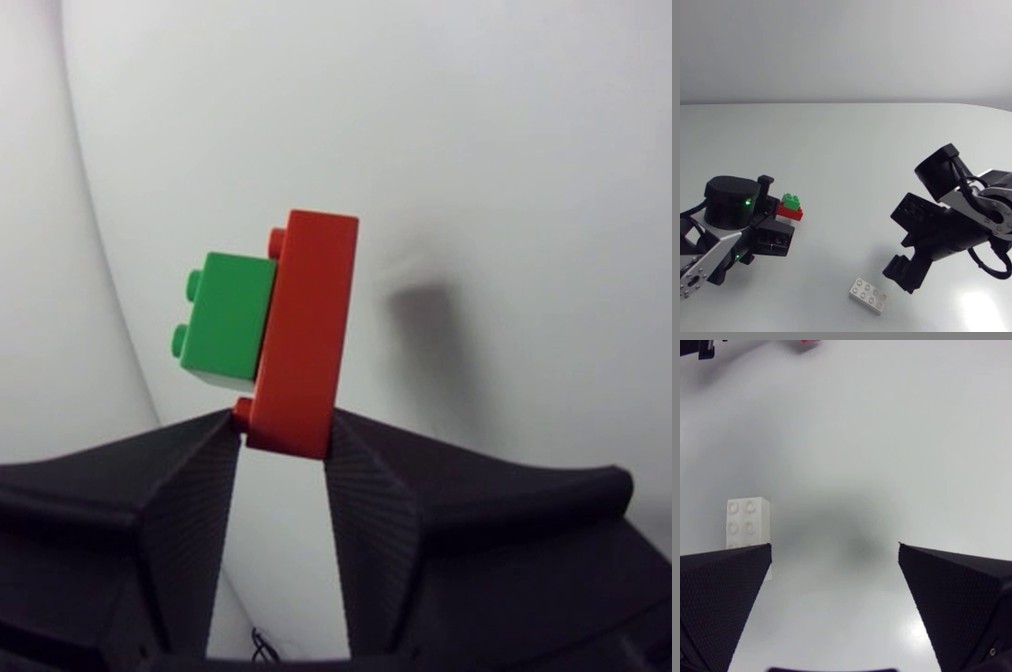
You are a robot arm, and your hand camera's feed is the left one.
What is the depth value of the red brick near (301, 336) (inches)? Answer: 4.4 in
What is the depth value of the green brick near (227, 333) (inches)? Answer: 4.5 in
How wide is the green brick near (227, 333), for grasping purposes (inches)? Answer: 0.8 in
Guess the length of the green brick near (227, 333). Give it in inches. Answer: 1.3 in
